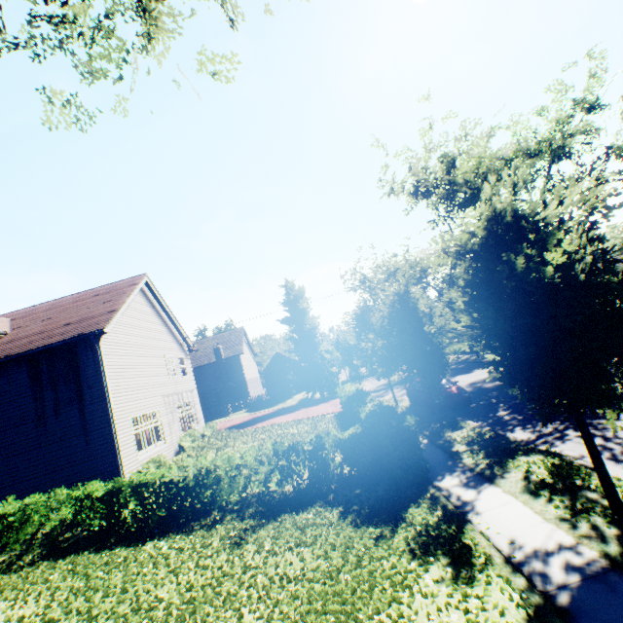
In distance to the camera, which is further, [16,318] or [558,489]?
[16,318]

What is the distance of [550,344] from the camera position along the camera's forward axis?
4973mm

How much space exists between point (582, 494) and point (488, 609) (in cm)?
341

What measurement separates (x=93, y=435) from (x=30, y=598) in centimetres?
762

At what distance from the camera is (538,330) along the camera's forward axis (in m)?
5.01

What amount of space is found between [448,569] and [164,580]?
5663 mm

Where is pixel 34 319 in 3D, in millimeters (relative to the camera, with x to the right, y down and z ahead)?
(-15586, 466, 17531)

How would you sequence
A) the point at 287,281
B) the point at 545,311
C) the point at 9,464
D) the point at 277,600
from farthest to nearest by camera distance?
1. the point at 287,281
2. the point at 9,464
3. the point at 277,600
4. the point at 545,311

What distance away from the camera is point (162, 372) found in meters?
19.3

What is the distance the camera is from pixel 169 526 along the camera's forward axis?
30.0 ft

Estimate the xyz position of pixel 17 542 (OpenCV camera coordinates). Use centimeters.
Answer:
(-892, 700, 944)

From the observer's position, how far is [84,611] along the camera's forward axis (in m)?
5.90

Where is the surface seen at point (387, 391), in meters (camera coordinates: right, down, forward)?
(6.63, 6.97, 27.05)

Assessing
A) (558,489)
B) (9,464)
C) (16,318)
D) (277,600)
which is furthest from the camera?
(16,318)

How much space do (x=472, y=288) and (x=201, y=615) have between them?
7.47 metres

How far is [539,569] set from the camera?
480cm

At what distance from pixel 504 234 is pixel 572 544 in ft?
17.4

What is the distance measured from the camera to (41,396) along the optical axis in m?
14.0

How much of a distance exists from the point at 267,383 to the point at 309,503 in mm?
33327

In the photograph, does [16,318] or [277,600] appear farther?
[16,318]

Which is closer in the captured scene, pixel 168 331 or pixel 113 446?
pixel 113 446

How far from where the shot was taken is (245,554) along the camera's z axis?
6832mm

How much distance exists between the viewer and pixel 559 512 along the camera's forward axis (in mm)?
5895
